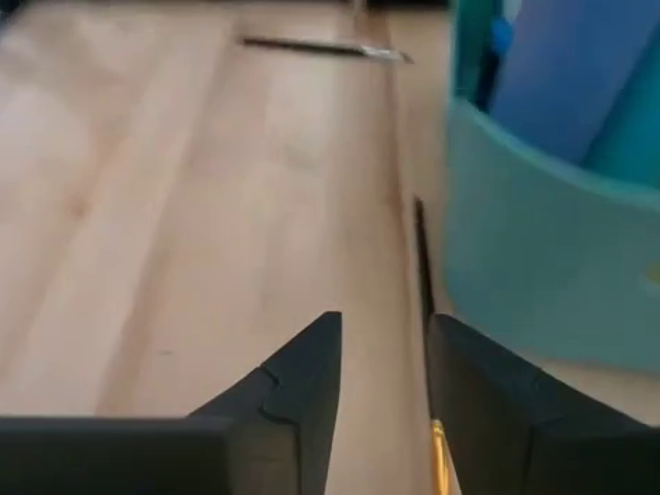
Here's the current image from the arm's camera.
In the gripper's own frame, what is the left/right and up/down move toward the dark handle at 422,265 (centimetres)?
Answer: Right: 2.6cm and down: 3.4cm.
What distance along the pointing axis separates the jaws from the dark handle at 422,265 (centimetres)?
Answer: 12.7cm.
